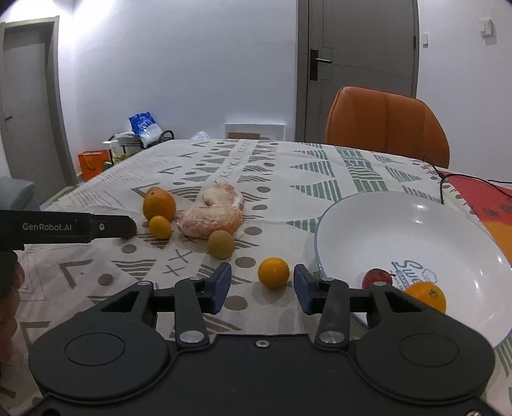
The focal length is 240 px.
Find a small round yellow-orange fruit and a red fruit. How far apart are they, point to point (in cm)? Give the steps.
Small round yellow-orange fruit: at (160, 228), depth ~ 22.6 cm
Red fruit: at (376, 275), depth ~ 15.6 cm
Offset in the image plane ~ 18.8 cm
Depth offset = 22.6 - 15.6 = 7.0 cm
Total distance = sqrt(offset in the image plane**2 + depth offset**2) = sqrt(18.8**2 + 7.0**2) = 20.1 cm
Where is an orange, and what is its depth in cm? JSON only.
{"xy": [425, 292], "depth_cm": 12.5}
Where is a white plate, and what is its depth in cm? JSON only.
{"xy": [413, 237], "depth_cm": 21.7}
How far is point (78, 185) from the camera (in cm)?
206.3
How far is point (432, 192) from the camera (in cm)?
32.8
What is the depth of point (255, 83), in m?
1.527
